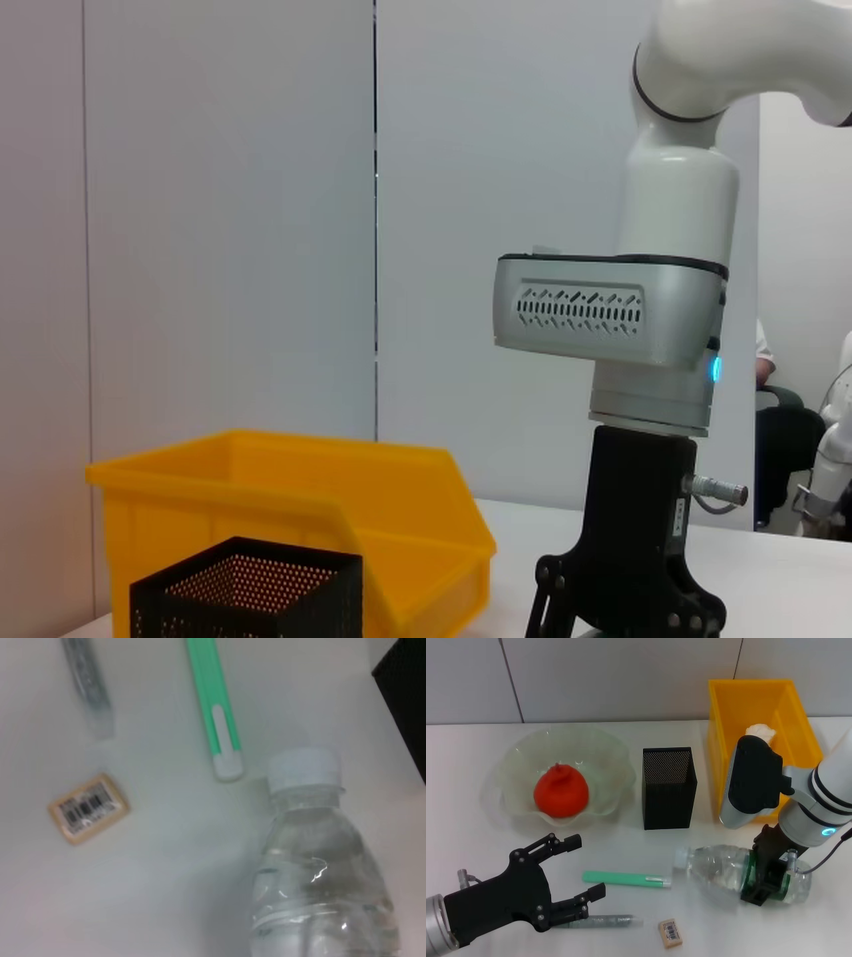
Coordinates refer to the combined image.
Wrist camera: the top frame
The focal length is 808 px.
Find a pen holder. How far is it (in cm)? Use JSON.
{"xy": [247, 592], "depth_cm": 38.8}
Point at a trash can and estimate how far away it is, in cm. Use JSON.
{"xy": [292, 519], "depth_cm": 43.6}
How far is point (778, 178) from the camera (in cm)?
227.6
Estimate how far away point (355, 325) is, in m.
0.907
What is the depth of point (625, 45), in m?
0.821
